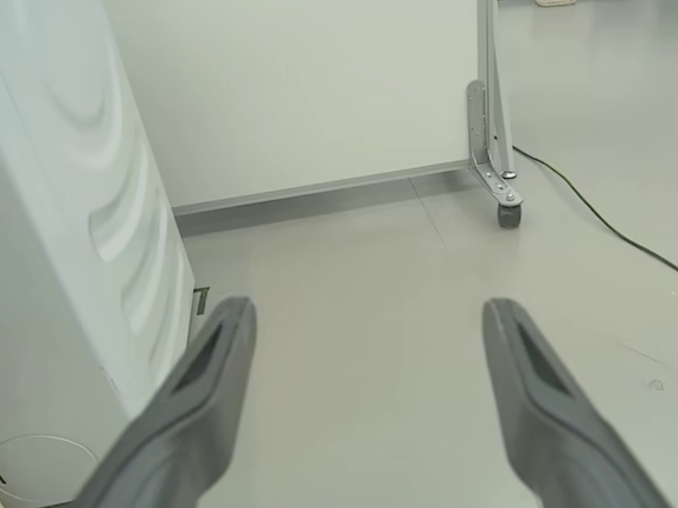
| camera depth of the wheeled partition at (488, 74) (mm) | 1090 |
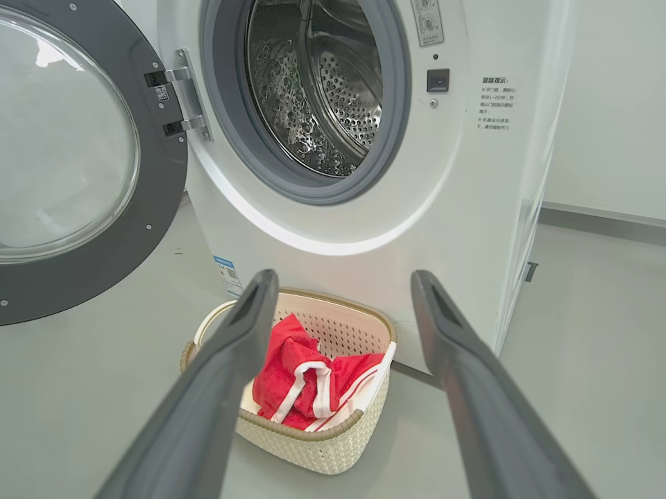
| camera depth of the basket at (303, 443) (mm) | 392 |
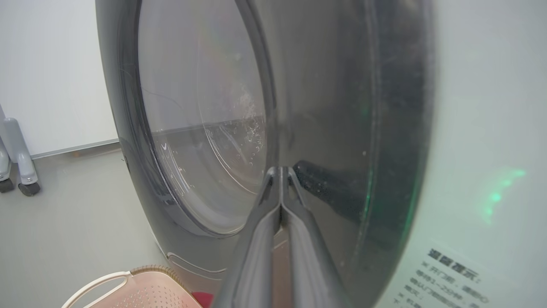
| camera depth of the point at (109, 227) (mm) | 669 |
